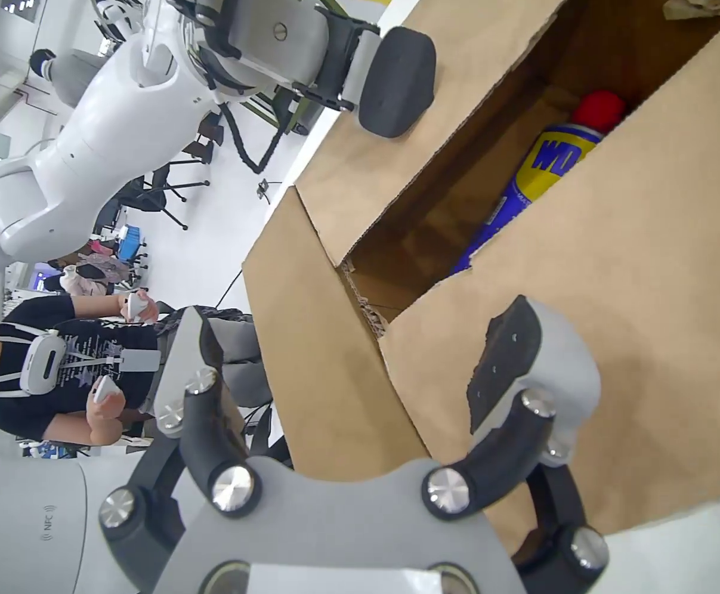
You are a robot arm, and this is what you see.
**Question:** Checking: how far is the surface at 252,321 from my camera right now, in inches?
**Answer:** Approx. 39.7in.

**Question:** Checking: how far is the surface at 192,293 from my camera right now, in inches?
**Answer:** Approx. 92.2in.

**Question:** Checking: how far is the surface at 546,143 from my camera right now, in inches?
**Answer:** Approx. 8.3in.

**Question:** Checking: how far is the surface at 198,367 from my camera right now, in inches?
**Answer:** Approx. 3.4in.

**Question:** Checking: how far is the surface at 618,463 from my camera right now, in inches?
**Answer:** Approx. 3.8in.

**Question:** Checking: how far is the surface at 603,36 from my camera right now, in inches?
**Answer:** Approx. 6.4in.

